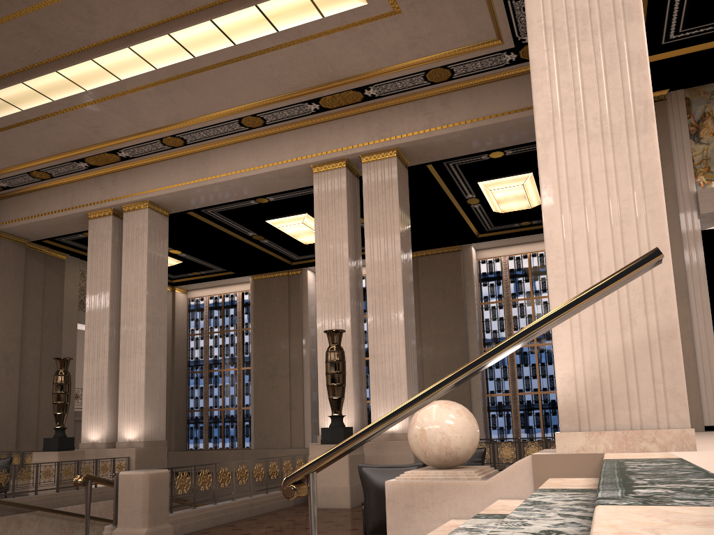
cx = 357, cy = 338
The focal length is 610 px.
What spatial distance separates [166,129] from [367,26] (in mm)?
4935

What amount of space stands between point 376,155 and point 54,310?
10.4 meters

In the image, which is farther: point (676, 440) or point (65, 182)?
point (65, 182)

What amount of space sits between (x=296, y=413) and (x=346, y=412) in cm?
813

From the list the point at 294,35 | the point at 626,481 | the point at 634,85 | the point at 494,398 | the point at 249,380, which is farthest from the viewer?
the point at 249,380

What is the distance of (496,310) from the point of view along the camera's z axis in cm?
1777

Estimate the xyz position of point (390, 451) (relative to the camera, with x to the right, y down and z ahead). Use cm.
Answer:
(57, 194, 1049)

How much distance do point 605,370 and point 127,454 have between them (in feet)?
36.4

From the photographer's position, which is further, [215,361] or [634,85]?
[215,361]

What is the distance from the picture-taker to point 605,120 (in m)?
3.81

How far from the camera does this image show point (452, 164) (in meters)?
12.6

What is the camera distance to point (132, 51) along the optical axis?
389 inches

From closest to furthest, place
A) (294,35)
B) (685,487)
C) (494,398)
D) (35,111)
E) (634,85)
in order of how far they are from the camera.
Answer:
1. (685,487)
2. (634,85)
3. (294,35)
4. (35,111)
5. (494,398)

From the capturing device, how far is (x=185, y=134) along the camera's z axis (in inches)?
492

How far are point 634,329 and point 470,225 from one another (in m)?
13.2

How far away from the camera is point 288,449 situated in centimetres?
1863

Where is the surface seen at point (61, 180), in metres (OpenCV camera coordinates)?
(-6.95, -3.70, 14.43)

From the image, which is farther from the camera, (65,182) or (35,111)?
(65,182)

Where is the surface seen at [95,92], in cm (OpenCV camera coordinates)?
(-470, -441, 1104)

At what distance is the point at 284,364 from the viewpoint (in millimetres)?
19424

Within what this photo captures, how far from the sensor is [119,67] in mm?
10314

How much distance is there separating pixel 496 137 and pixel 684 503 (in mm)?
10845

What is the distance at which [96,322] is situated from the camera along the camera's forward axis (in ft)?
45.1
